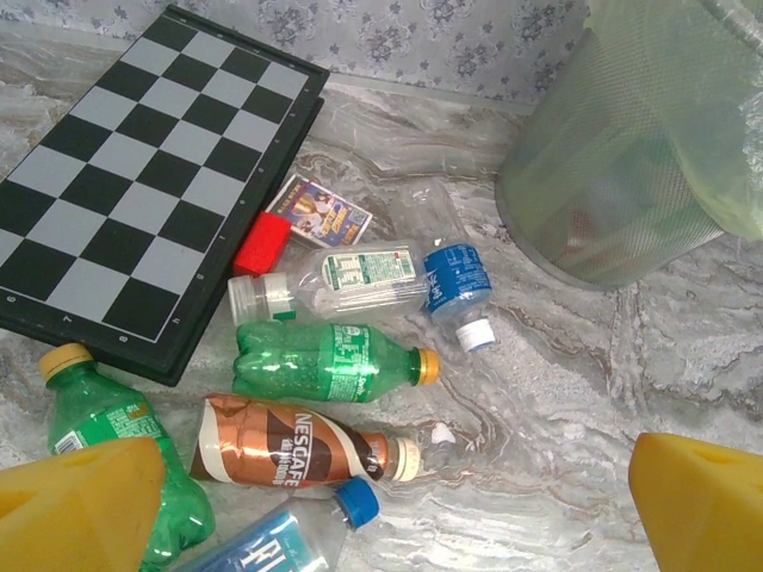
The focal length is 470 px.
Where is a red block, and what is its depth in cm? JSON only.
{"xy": [264, 244], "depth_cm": 40.4}
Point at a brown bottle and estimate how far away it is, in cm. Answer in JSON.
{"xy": [287, 442], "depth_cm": 31.2}
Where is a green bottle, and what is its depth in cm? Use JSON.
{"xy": [323, 359], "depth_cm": 34.4}
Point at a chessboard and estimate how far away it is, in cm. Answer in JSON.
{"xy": [144, 167], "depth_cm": 39.4}
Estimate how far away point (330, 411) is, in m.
0.385
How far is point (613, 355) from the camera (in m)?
0.490
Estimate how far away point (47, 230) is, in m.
0.348
